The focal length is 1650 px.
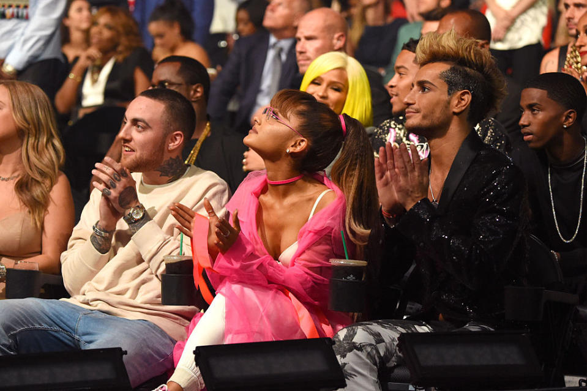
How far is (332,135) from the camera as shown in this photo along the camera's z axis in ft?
21.9

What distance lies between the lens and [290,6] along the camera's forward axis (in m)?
13.9

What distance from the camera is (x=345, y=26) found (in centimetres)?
1189

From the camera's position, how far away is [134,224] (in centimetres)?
690

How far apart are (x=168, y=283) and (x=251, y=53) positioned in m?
7.82

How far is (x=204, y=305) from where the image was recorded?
677 cm

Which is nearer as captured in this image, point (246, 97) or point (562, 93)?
point (562, 93)

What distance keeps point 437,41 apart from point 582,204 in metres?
1.68

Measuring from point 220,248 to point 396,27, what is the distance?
8.94 metres

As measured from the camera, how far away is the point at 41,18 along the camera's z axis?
13742 millimetres

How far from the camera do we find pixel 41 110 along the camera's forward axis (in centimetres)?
821

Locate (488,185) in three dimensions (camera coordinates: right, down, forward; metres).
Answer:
(0.76, -0.04, 6.43)

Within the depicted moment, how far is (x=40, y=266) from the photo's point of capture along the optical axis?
7.57 metres

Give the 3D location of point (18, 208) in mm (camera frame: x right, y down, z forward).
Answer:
(-1308, 64, 7871)

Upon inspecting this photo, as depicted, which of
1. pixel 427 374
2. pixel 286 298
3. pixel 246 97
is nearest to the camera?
pixel 427 374

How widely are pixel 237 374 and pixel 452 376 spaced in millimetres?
700

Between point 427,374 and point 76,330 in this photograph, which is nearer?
point 427,374

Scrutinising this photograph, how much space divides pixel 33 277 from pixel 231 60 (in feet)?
24.1

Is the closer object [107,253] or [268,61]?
[107,253]

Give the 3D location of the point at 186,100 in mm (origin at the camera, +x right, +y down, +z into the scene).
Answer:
(-512, -456, 7949)

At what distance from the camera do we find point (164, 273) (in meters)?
6.39

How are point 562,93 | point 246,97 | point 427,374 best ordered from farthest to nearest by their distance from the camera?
point 246,97 > point 562,93 > point 427,374

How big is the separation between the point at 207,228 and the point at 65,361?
1.11 metres
